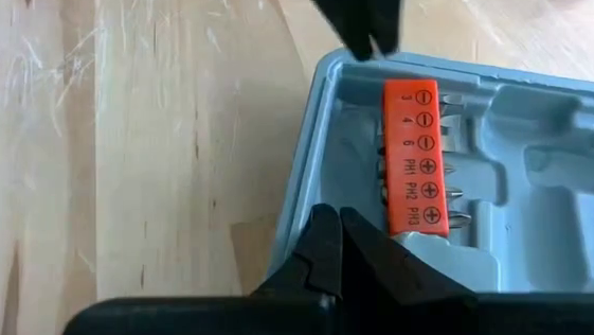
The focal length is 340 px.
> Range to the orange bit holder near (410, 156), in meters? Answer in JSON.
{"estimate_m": 0.114}
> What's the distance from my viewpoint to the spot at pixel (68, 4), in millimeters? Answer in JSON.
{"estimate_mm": 165}
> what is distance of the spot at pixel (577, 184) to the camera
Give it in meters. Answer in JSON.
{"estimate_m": 0.125}
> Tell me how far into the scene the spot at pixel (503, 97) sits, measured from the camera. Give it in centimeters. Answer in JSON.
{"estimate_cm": 12.6}
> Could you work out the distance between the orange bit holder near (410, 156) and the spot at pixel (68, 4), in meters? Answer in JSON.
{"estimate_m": 0.172}
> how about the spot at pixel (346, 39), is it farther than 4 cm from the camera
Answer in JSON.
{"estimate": true}
